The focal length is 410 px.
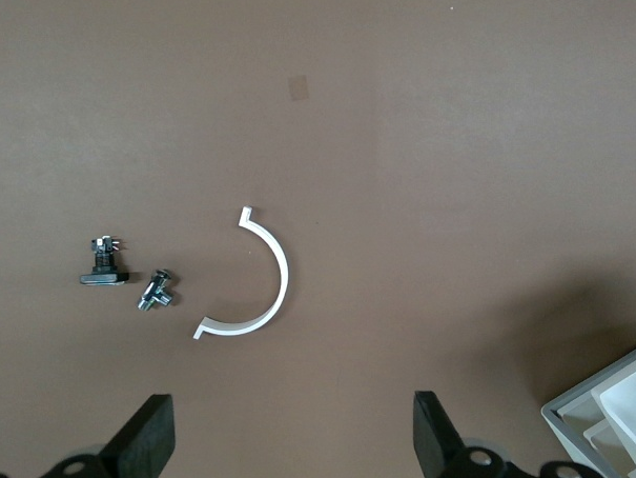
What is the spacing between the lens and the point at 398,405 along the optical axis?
588 mm

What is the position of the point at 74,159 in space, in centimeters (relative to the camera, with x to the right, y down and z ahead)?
(-32.5, -10.6, 54.4)

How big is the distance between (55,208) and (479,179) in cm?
57.4

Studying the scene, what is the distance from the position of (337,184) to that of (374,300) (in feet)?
0.550

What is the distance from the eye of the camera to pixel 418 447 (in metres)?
0.142

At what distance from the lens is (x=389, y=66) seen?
1.720 ft

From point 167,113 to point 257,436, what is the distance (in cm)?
47.2

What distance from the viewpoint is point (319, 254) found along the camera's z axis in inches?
21.97

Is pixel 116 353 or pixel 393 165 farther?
pixel 116 353

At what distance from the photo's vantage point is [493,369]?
1.899 feet

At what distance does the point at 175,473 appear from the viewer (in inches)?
23.85

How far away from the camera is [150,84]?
530 millimetres

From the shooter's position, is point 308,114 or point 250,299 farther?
point 250,299

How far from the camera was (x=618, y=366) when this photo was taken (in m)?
0.562

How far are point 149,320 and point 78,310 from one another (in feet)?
0.334

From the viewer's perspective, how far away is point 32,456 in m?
0.603

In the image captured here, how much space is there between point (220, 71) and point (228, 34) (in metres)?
0.046

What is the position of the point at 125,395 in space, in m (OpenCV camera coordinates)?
(-0.281, 0.228, 0.589)

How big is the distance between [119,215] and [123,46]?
0.216 metres

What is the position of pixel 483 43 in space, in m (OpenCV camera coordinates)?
(0.211, -0.249, 0.519)

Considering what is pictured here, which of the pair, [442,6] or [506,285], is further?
[506,285]
